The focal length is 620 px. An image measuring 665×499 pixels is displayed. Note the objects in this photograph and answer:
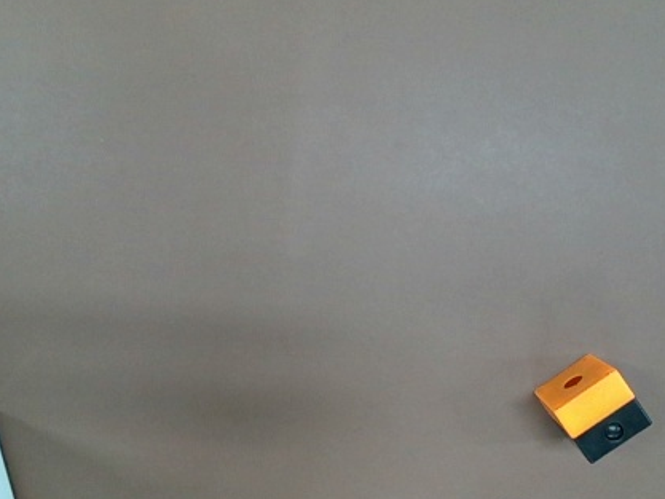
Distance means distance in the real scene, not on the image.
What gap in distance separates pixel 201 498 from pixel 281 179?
1.173 feet

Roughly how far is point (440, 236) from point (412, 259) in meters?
0.037

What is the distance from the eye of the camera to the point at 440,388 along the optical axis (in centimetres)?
64.6

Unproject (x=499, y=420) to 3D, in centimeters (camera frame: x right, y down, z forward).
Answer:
(18.0, 18.3, 64.4)

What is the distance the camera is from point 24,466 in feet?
2.207

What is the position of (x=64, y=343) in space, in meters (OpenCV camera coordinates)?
(-0.286, 0.101, 0.664)

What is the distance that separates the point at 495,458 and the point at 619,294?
21.9cm

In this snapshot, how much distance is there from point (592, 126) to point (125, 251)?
49.9cm

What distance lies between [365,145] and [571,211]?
0.222 metres

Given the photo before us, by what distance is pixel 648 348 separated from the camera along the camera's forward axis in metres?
0.632

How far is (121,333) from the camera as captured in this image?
2.167ft

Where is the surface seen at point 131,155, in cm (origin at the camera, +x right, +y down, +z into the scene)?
(-20.7, -9.6, 65.1)

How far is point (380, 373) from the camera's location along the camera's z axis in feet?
2.128

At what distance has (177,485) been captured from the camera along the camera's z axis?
0.666 metres

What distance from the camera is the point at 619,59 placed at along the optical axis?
0.620 m

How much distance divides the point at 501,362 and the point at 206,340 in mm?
314

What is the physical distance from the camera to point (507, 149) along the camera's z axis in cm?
63.0

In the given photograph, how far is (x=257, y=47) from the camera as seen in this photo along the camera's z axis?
0.639m
